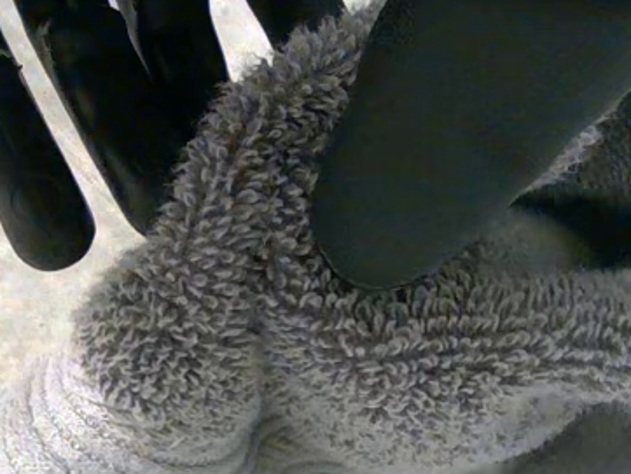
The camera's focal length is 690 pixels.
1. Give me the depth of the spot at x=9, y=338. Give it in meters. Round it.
Approx. 0.67m
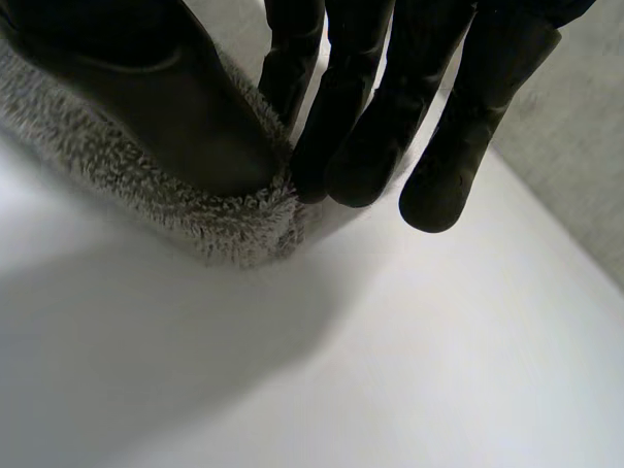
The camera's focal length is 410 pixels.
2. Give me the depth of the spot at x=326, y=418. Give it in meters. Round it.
Approx. 0.15m
